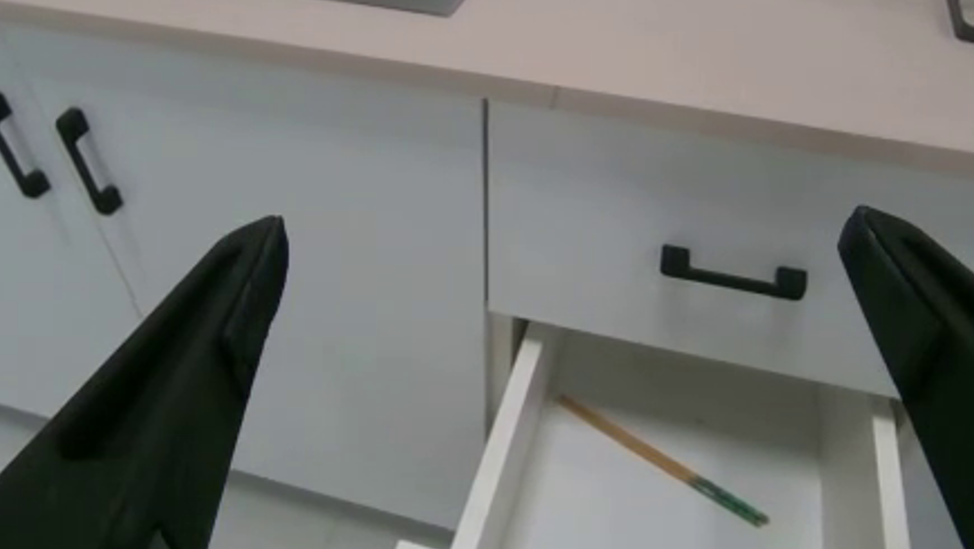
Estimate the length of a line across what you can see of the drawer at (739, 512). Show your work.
Real size: about 33.2 cm
Edge pixels: (483, 459), (909, 548)
Size in the image = sqrt((909 - 483)^2 + (548 - 459)^2) = 435 px
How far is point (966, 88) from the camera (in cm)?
46.7
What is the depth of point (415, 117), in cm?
51.0
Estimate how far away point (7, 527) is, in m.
0.069
